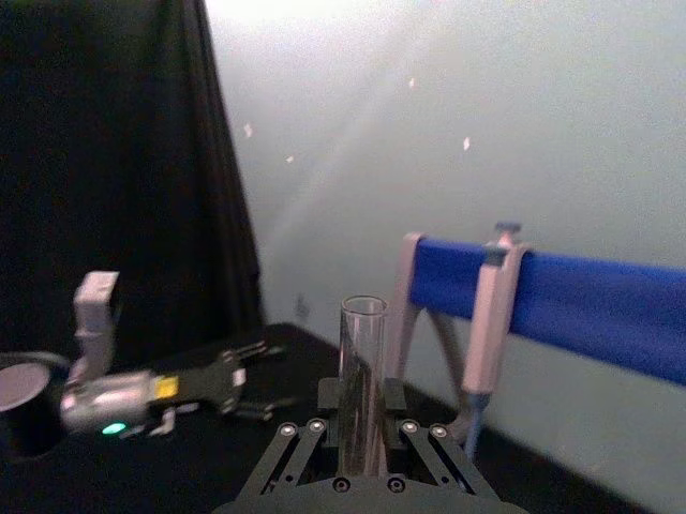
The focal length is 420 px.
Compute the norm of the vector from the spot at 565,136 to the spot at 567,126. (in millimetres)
9 millimeters
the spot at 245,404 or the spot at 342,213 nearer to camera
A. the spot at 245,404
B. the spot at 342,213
A.
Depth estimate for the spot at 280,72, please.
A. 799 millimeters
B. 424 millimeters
A.
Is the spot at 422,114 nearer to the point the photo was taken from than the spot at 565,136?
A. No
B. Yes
A.
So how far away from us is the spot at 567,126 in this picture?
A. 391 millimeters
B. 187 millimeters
A.
